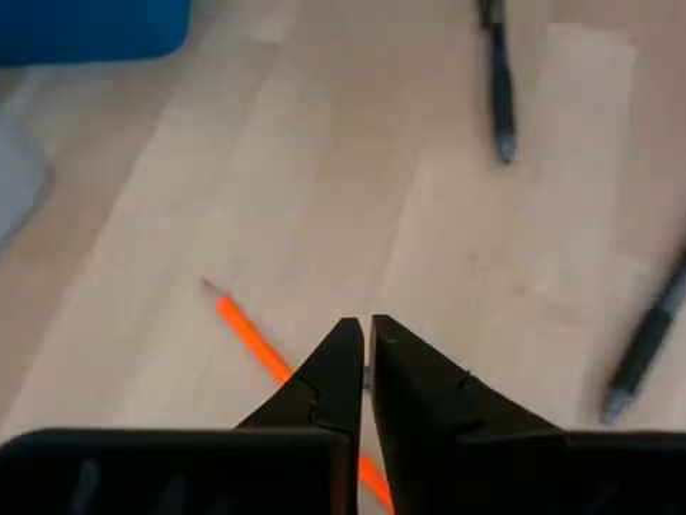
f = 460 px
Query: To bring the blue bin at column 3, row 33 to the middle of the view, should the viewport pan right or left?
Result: Left
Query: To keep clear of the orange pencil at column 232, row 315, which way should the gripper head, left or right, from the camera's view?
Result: Right
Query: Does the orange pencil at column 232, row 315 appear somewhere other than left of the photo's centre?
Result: No
